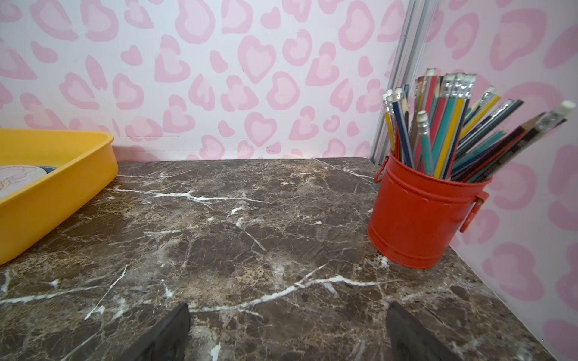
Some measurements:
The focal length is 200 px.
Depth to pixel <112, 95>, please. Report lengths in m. About 0.41m
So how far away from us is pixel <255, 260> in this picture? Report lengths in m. About 0.25m
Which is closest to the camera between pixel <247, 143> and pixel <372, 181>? Pixel <372, 181>
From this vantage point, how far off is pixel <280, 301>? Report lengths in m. About 0.21m
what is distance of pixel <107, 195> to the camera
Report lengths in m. About 0.34m
